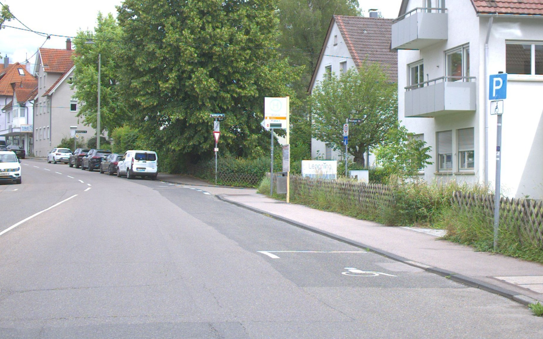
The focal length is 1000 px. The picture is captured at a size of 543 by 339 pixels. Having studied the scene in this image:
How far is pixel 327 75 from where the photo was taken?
242ft

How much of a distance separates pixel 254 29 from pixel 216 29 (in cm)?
264

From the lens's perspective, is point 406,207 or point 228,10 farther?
point 228,10

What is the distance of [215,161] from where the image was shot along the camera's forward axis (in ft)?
204

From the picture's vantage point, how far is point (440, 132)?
3814 cm

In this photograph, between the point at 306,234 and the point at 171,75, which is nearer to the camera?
the point at 306,234

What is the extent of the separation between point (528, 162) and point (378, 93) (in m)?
26.5

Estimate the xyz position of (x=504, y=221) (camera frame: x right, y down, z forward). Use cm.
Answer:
(369, 82, 1590)

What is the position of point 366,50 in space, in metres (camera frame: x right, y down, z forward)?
(6.38, -8.03, 67.79)

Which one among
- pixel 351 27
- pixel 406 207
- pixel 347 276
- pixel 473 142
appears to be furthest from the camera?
pixel 351 27

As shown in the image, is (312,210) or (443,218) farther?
(312,210)

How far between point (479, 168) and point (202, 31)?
2938 cm

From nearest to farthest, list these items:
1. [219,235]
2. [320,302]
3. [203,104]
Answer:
[320,302] < [219,235] < [203,104]

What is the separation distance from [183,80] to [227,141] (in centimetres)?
449

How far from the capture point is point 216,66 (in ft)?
200

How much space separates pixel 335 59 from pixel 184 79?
15721mm

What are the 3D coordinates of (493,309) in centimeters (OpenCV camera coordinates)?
(237, 149, 1068)

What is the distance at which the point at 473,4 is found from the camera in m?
34.8

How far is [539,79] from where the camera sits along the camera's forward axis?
3377 cm

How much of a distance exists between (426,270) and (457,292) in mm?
2381

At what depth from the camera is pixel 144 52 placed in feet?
205

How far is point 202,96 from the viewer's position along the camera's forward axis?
61256 mm

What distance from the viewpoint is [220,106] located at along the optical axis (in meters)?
60.6
